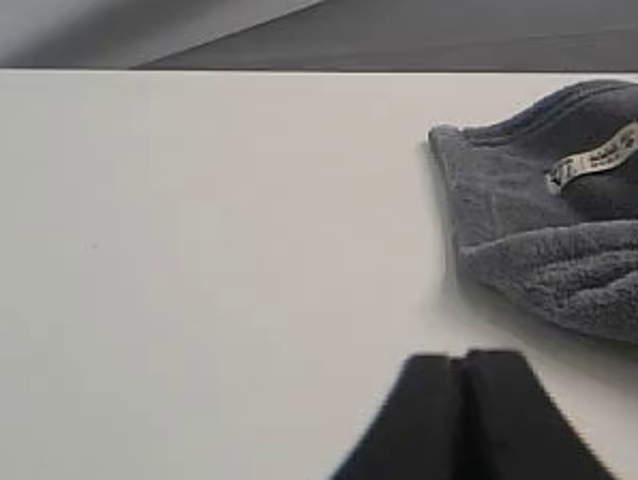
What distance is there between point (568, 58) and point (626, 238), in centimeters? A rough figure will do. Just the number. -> 74
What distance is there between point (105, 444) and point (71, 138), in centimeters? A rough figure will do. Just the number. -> 27
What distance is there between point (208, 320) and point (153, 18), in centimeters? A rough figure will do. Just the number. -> 78
